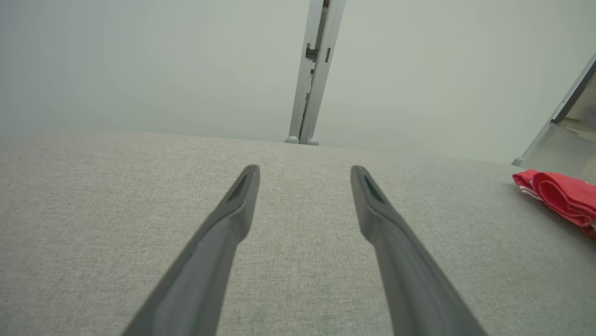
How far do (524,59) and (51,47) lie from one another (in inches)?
51.01

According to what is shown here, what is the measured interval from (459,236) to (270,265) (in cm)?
21.8

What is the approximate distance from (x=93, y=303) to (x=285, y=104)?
0.561 m

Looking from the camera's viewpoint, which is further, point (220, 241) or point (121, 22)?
point (121, 22)

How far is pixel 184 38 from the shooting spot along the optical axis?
19.94 inches

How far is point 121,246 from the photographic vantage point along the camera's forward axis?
18.0cm

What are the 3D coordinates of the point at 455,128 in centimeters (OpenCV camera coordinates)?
(55.6, -11.7, 79.1)

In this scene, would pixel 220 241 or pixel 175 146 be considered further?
pixel 175 146

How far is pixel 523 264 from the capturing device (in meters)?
0.236

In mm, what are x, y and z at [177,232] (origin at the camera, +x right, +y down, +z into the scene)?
(-107, 64, 199)

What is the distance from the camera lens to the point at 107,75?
515 millimetres

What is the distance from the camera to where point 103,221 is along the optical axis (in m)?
0.197

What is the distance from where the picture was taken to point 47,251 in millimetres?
166

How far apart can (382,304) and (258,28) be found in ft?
1.869

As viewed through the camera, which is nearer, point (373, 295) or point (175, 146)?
point (373, 295)

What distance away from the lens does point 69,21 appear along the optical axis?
1.461 feet

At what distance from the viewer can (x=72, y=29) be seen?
45.4cm

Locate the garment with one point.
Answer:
(559, 195)
